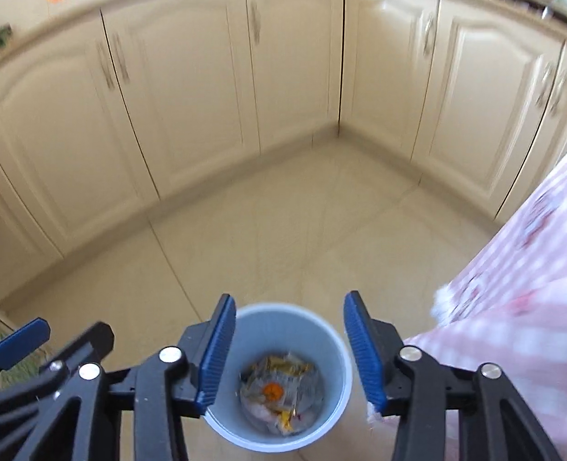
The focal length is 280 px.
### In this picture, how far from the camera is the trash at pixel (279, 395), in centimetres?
Approximately 51.2 cm.

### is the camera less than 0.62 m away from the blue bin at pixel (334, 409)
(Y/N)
Y.

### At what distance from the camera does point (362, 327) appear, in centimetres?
Approximately 8.7 cm.

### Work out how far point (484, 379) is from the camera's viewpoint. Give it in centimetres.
Approximately 5.4 cm.

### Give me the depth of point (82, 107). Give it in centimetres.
Approximately 56.6 cm.

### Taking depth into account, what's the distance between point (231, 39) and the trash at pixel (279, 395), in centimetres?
Approximately 95.0 cm.

